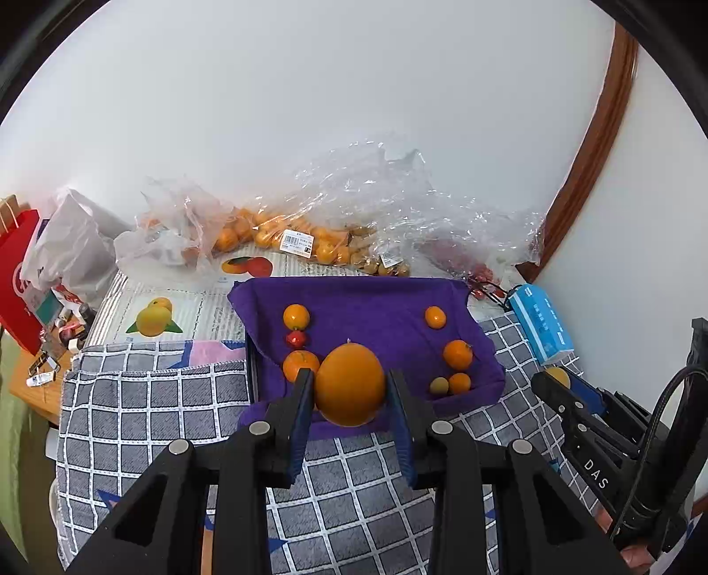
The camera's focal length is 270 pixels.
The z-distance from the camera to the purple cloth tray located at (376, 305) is 41.6 centimeters.
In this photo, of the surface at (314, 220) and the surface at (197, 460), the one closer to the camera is the surface at (197, 460).
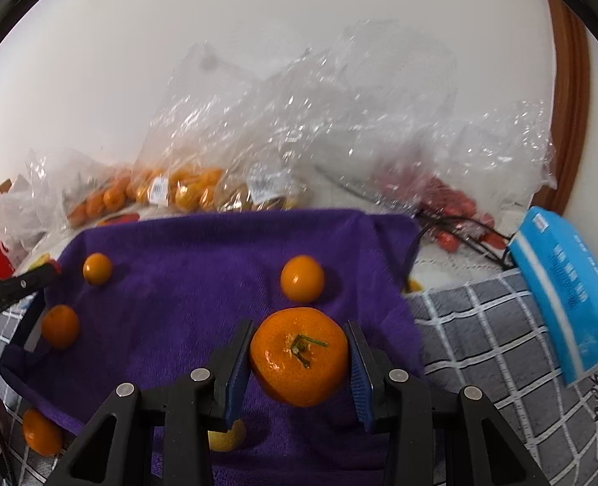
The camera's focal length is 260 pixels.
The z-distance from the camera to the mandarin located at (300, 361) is 8.6 centimeters.
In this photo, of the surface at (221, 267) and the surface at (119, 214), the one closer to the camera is the surface at (221, 267).
